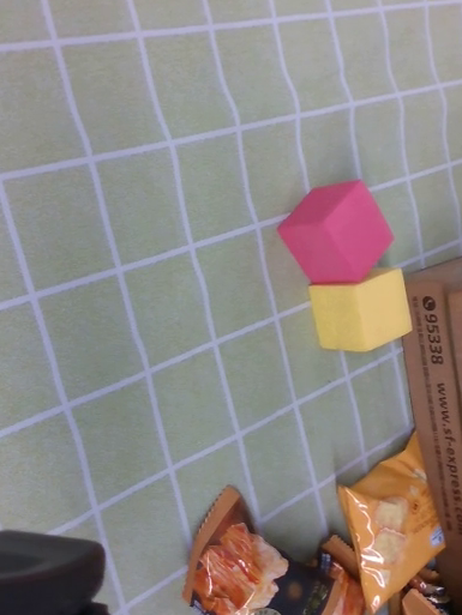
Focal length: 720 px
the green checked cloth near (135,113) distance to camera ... 13.0 inches
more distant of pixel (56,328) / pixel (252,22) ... pixel (252,22)
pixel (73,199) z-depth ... 12.3 inches
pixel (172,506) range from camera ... 13.7 inches
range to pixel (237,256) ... 14.5 inches
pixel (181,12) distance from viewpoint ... 13.6 inches
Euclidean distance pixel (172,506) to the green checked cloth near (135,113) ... 7.3 inches
